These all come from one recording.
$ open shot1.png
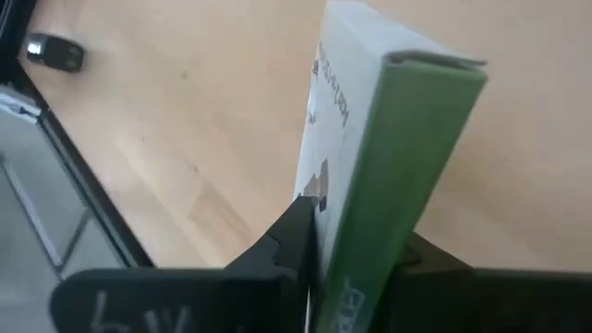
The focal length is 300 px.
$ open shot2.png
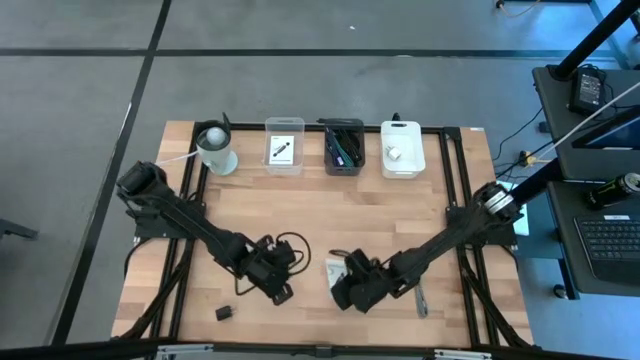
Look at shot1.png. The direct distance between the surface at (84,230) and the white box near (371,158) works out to 330 mm.
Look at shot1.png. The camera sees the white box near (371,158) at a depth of 49 mm.
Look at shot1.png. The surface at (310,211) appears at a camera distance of 93 mm.
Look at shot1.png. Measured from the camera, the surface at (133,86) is 262 mm away.
